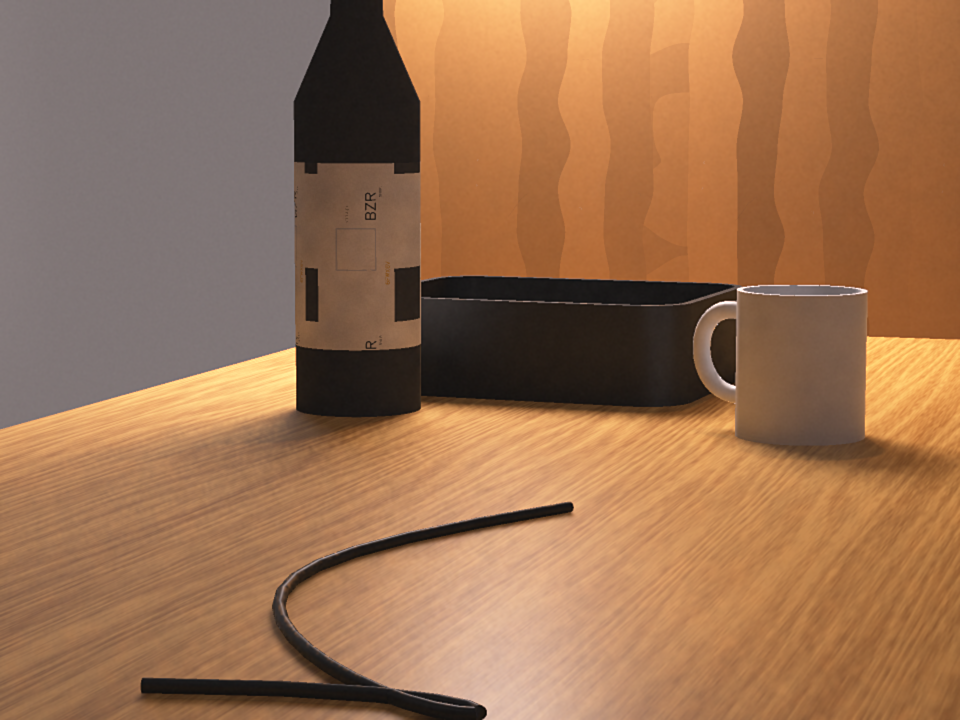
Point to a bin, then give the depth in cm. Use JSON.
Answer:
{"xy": [570, 339], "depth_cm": 143.6}

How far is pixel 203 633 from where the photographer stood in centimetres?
83.2

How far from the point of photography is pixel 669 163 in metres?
1.865

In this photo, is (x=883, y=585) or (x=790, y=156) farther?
(x=790, y=156)

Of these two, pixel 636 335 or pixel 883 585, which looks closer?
pixel 883 585

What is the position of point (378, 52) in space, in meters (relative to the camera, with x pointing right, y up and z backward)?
(-0.060, 0.181, -1.371)

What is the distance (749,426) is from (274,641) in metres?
0.521

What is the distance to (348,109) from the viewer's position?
53.50 inches

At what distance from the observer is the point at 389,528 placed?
1031mm

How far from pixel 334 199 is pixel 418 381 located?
12.4 cm

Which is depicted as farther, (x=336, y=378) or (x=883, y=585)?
(x=336, y=378)

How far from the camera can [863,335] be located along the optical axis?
4.214 ft

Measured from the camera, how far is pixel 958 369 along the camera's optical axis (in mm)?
1619

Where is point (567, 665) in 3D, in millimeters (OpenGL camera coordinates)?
(30, -103, -787)

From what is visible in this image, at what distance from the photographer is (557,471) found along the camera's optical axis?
1185 mm

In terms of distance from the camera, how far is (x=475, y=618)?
0.856m

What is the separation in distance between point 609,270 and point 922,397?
464 millimetres

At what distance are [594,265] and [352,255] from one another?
0.551 metres
